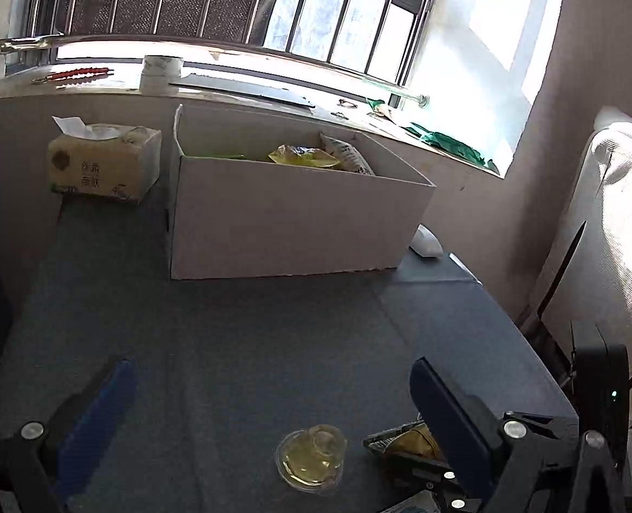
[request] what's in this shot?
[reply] A dark grey table by a barred window, with an open box holding a few packets, a tissue pack, a small clear cup with yellowish contents, and black gripper parts at the lower edges.
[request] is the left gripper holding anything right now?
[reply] No, nothing
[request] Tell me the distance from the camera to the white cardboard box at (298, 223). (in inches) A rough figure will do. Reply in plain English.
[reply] I'd estimate 12 in.
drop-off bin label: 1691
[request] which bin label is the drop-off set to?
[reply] Bin 1691
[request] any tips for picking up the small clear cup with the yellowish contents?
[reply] Grip it gently by the sides so the thin plastic doesn't get crushed.
